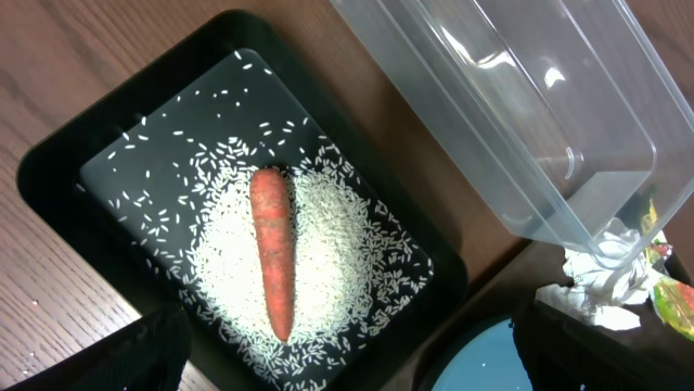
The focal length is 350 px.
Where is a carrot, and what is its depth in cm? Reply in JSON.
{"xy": [268, 188], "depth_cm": 25.3}
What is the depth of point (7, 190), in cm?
23.9
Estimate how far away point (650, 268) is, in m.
0.323
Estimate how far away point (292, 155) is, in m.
0.281
